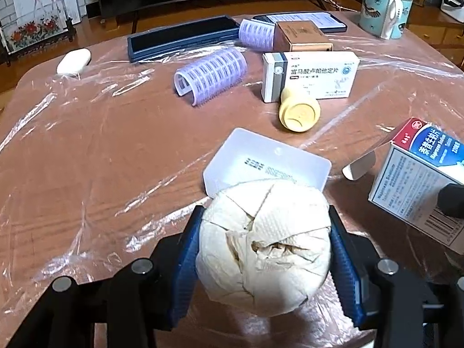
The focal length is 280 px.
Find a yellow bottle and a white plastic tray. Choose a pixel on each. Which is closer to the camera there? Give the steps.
Yellow bottle: pixel (298, 115), depth ≈ 23.9 cm
White plastic tray: pixel (266, 164), depth ≈ 19.5 cm
Depths: 19.5 < 23.9
Closer: white plastic tray
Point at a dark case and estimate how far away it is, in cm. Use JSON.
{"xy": [184, 37], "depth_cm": 33.5}
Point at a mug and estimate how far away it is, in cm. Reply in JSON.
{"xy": [386, 10], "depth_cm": 37.5}
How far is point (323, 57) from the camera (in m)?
0.253
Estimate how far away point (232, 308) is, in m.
0.150
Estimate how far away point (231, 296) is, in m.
0.085
